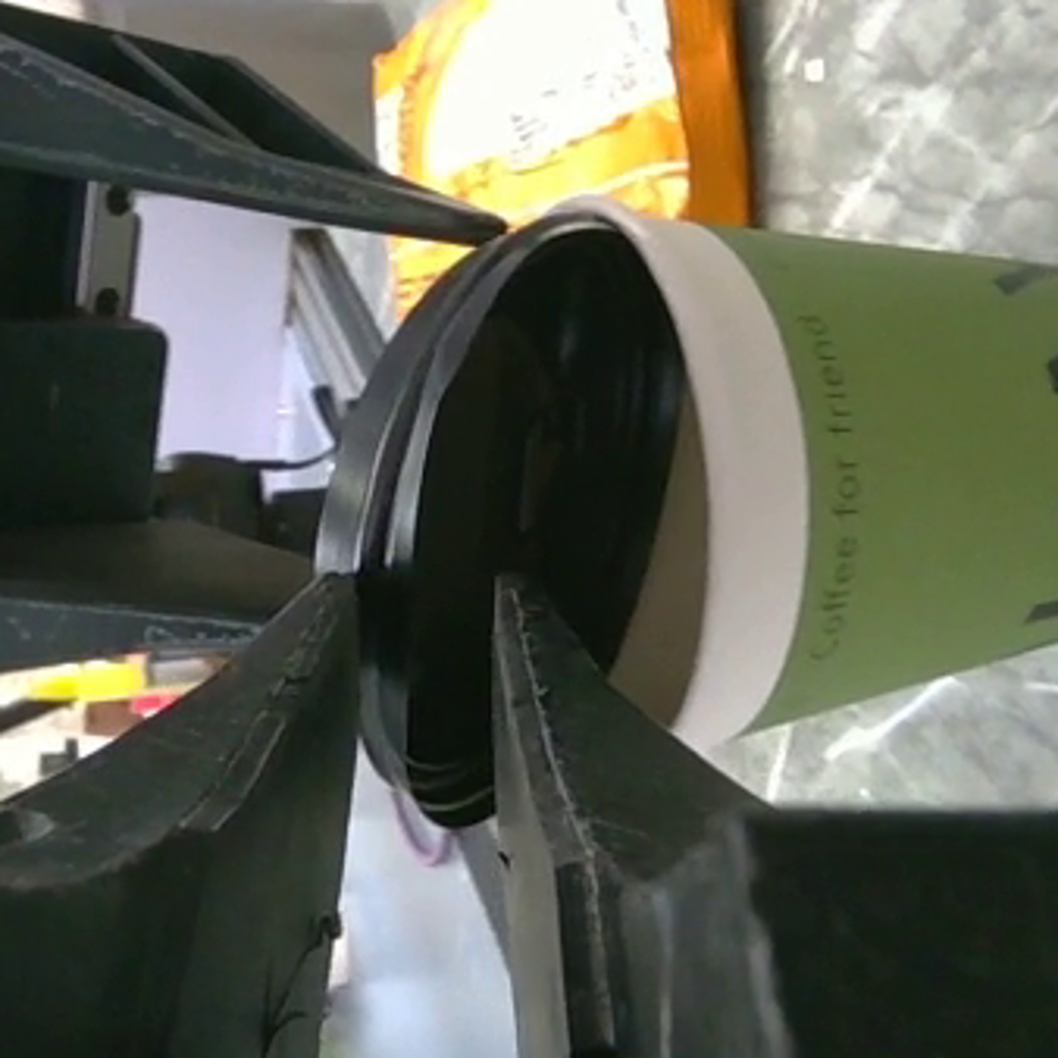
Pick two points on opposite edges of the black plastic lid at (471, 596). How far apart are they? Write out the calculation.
Real span ≈ 7.8 cm
Edge pixels: (420, 802), (566, 216)
Span in pixels = √((566 − 420)² + (802 − 216)²) = 604 px
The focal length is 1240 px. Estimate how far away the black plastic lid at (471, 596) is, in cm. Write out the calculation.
Distance = focal length × real span / span in pixels = 1240 × 7.8 / 604 = 16.0 cm
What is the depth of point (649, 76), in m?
0.348
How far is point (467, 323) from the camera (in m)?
0.155
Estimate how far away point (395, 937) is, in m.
0.742
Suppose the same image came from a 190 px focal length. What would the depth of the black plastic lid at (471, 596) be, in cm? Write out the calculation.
Distance = focal length × real span / span in pixels = 190 × 7.8 / 604 = 2.5 cm
